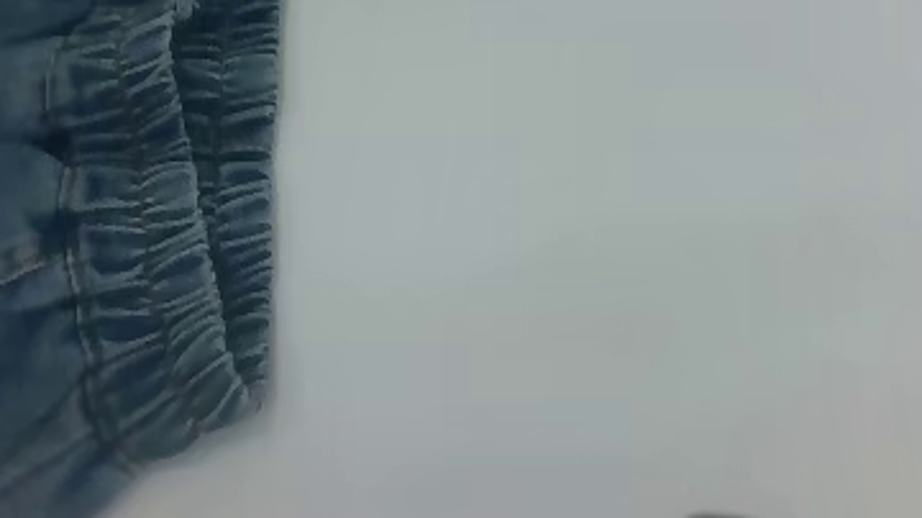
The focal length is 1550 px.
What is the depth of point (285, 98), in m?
0.520
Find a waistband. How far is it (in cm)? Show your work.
Position in the image: (177, 167)
Edge pixels: (69, 144), (271, 156)
Span in the image = sqrt((271 - 69)**2 + (156 - 144)**2) = 202 px
Physical span ~ 6.5 cm
Depth = focal length * physical span / span in the image = 1550 * 6.5 / 202 = 49.9 cm
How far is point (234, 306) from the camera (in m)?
0.471
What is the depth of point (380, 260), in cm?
48.4
